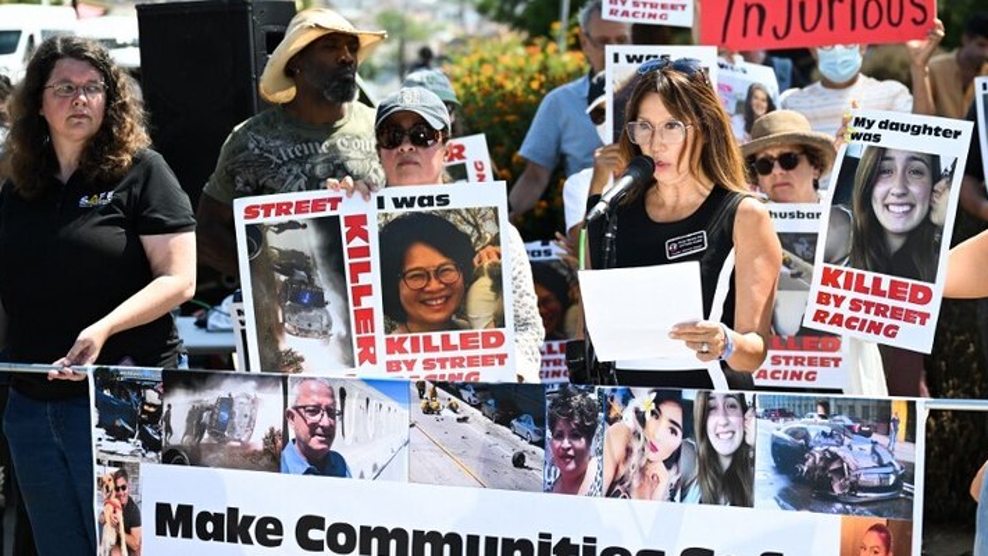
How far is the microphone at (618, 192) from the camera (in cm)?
387.9
